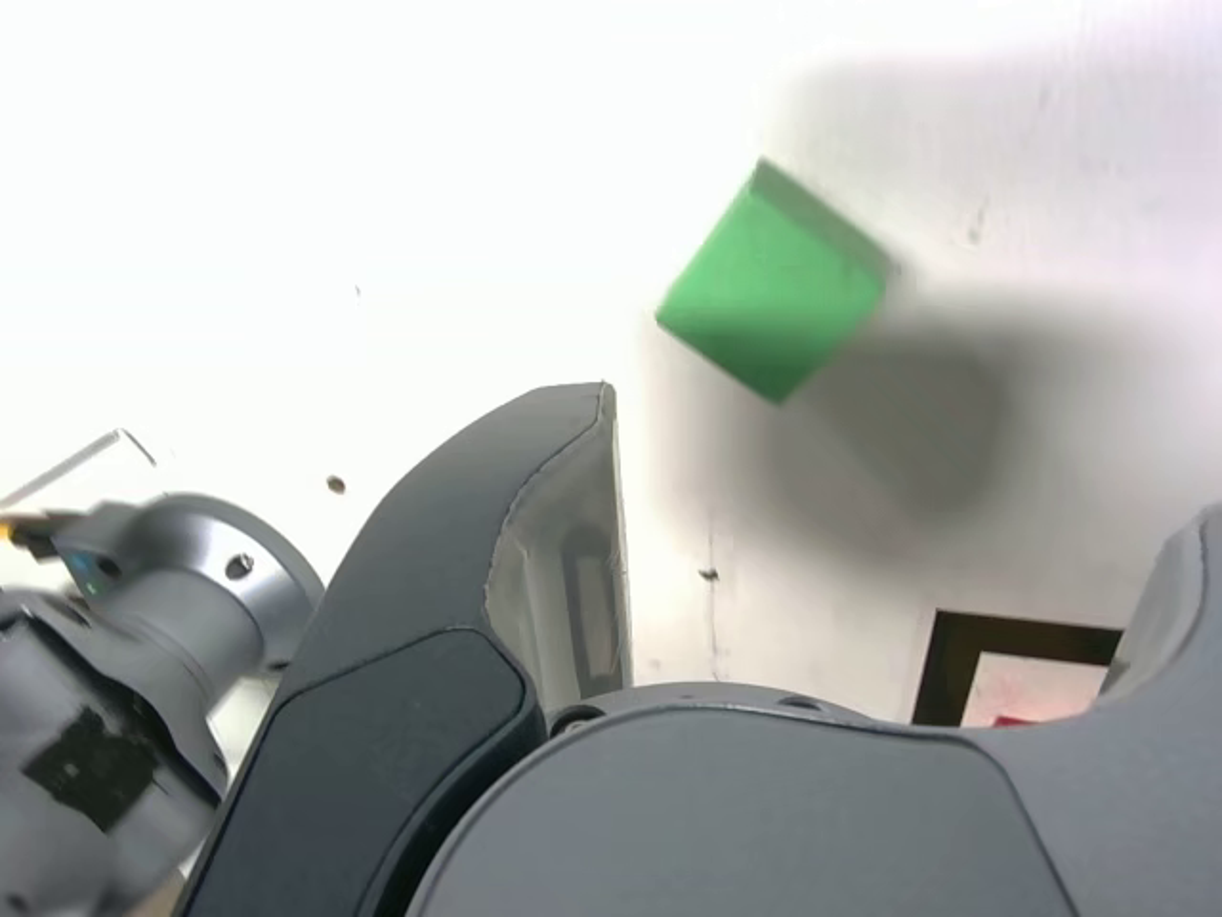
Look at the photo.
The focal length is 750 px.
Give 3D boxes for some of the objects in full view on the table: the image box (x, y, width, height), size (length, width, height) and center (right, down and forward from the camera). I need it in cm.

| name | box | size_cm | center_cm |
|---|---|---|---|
| green cube | [657, 162, 231, 239] | [4.1, 4.0, 4.0] | [4.3, -4.8, 19.5] |

